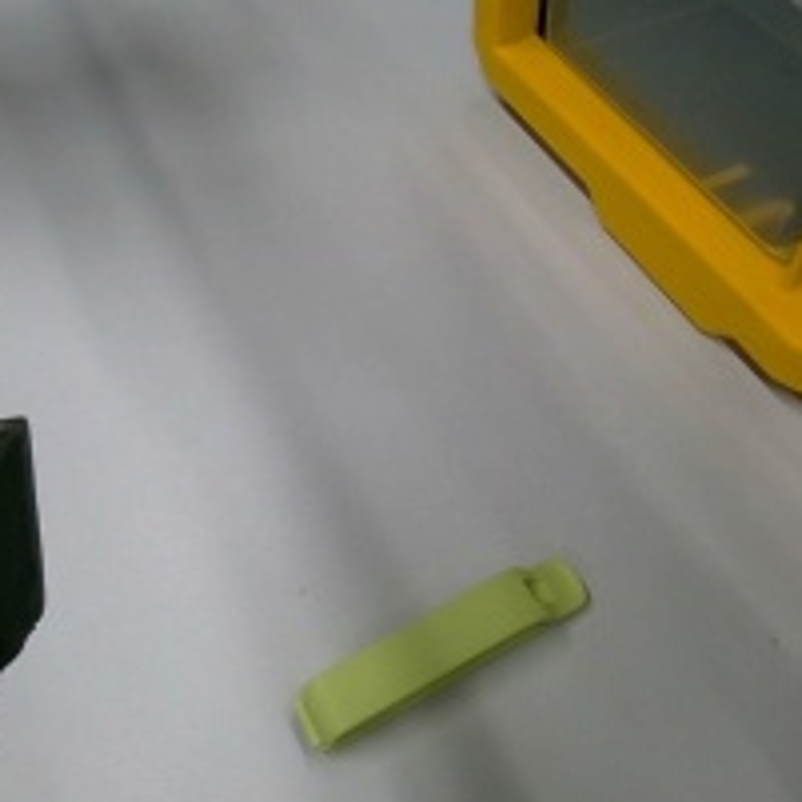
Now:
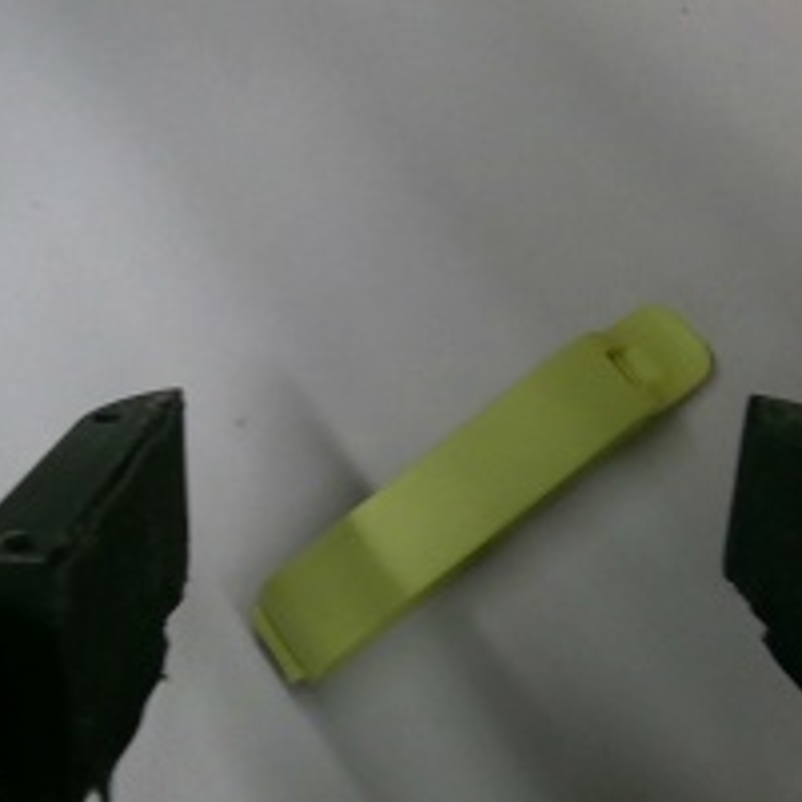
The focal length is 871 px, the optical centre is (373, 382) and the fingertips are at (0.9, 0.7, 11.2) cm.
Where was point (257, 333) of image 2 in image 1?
[322, 538]
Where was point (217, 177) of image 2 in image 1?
[312, 441]
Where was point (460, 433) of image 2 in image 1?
[434, 611]
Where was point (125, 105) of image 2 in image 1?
[263, 387]
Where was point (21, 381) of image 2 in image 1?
[171, 545]
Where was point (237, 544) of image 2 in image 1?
[287, 663]
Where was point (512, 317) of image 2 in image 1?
[474, 553]
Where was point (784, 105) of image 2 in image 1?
[651, 456]
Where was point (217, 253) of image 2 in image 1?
[306, 487]
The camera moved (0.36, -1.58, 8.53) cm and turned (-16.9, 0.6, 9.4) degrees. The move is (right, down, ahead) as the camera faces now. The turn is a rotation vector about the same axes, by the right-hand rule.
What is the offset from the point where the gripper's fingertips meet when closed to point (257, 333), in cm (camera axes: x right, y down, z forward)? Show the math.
In image 1: (322, 538)
Lens distortion: small
With the camera's turn undone = (322, 538) rotated by (16.9, -0.6, -9.4) degrees = (318, 287)
Shift in x = 318 - 257 = 61 px
Pixels from centre = 318 - 373 = -55 px
Depth = (focal length * move right - pixels from centre * move ahead) / shift = (871 * 0.36 - (-55) * 8.53) / 61 = (313.56 - (-469.15)) / 61 = 782.71 / 61 = 12.8 cm
Right of the camera = (x - centre x) * depth / focal length = (257 - 373) * 12.8 / 871 = -1.7 cm
Down from the camera = (y - centre y) * depth / focal length = (333 - 382) * 12.8 / 871 = -0.7 cm
Offset = (right, down, depth) - fingertips = (-1.7, -0.7, 12.8) - (0.9, 0.7, 11.2) = (-2.6, -1.4, 1.6) cm
If I closed now, would that point be between the fingertips? no
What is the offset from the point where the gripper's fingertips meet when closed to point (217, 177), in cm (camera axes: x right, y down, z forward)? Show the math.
In image 1: (312, 441)
Lens distortion: small
With the camera's turn undone = (312, 441) rotated by (16.9, -0.6, -9.4) degrees = (291, 192)
Shift in x = 291 - 217 = 74 px
Pixels from centre = 291 - 373 = -82 px
Depth = (focal length * move right - pixels from centre * move ahead) / shift = (871 * 0.36 - (-82) * 8.53) / 74 = (313.56 - (-699.46)) / 74 = 1013.02 / 74 = 13.7 cm
Right of the camera = (x - centre x) * depth / focal length = (217 - 373) * 13.7 / 871 = -2.5 cm
Down from the camera = (y - centre y) * depth / focal length = (177 - 382) * 13.7 / 871 = -3.2 cm
Offset = (right, down, depth) - fingertips = (-2.5, -3.2, 13.7) - (0.9, 0.7, 11.2) = (-3.4, -3.9, 2.5) cm
If I closed now, would that point be between the fingertips? no
